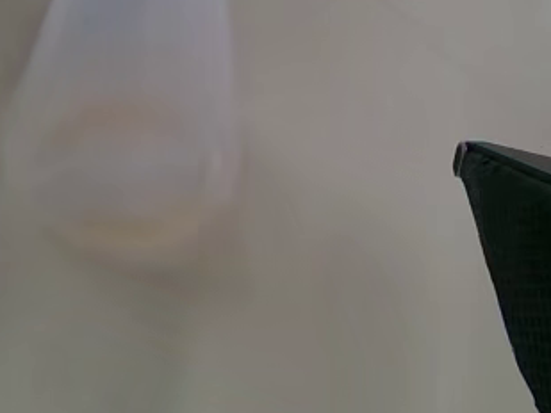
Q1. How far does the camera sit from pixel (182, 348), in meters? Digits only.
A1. 0.220

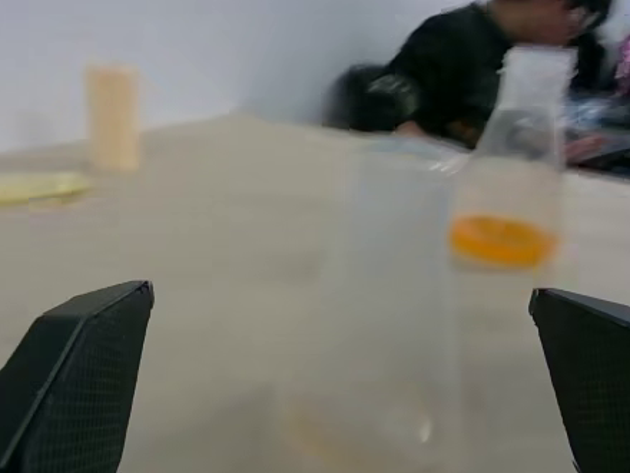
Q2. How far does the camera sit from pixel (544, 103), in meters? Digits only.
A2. 0.407

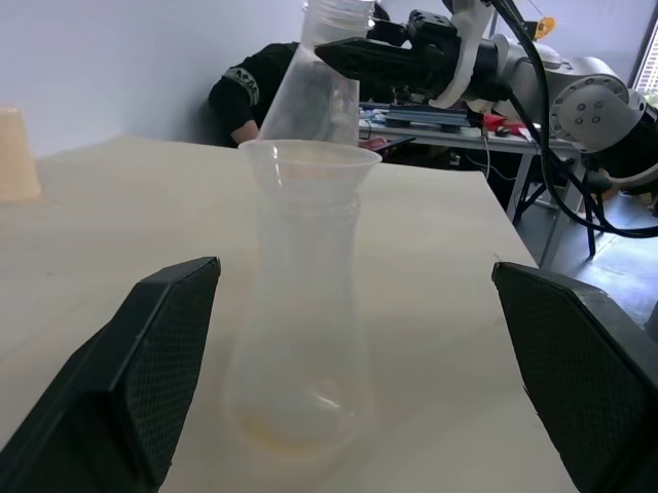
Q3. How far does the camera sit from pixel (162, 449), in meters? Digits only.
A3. 0.067

